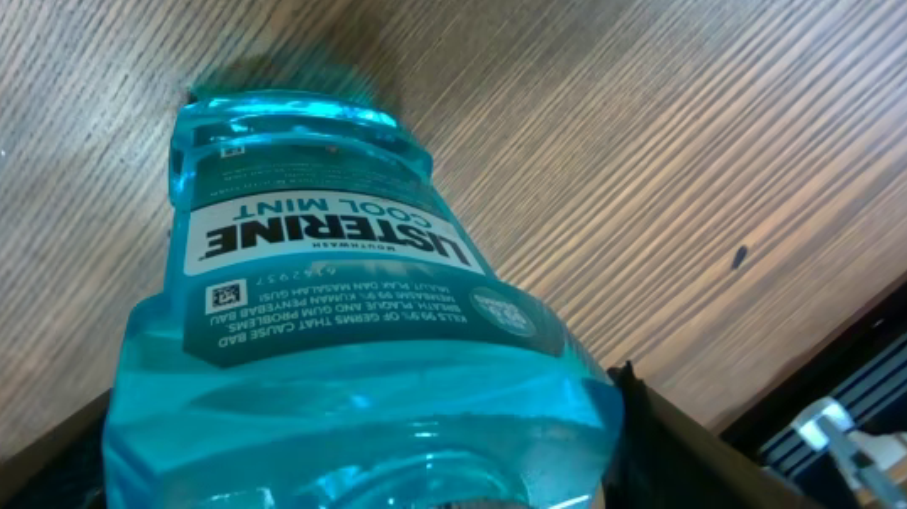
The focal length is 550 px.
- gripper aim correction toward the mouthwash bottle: 0.1 inches left, 1.0 inches up
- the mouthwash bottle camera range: 2.6 inches
